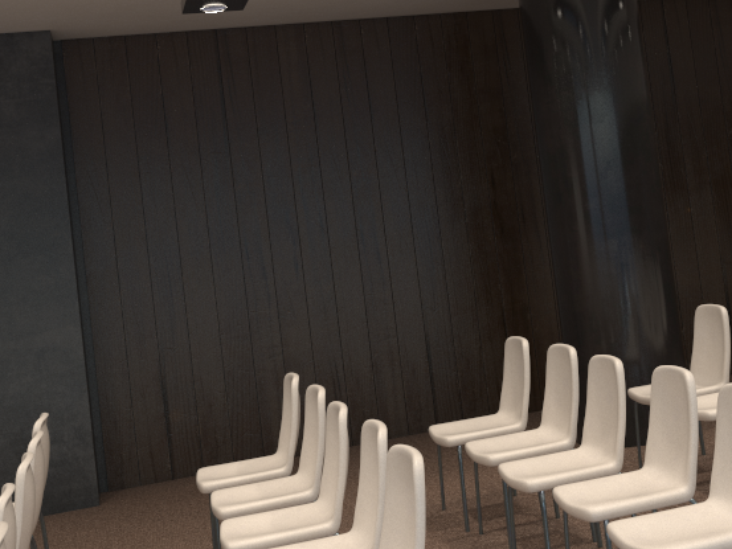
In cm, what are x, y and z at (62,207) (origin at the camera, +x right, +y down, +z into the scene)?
(-199, -46, 794)

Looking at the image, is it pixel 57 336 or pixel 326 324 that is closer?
pixel 57 336

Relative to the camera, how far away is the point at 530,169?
9.01 meters

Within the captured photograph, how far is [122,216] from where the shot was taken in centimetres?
840

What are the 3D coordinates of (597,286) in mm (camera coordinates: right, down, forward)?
(1478, 81, 7369)

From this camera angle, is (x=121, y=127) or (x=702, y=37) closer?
(x=121, y=127)

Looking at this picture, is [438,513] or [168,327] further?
[168,327]

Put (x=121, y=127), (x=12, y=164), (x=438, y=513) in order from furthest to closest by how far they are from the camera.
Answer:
(x=121, y=127) → (x=12, y=164) → (x=438, y=513)

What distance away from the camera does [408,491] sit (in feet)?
12.7

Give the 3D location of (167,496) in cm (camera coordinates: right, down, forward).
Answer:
(-128, 143, 799)

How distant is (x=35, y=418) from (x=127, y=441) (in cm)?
74

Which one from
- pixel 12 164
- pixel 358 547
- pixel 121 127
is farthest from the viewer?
pixel 121 127

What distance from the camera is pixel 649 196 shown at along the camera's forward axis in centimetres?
737

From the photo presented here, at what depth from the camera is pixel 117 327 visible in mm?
8413

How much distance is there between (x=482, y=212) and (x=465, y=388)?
134 cm

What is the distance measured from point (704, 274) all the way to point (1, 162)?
5.40 meters

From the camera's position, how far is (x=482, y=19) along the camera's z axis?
8907 millimetres

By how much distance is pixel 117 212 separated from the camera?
839 cm

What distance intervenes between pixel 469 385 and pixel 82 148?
3319 mm

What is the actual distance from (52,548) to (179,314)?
196 centimetres

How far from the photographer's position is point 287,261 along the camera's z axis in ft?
28.4

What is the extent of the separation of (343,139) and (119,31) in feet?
5.82

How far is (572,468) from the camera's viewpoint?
16.7 ft
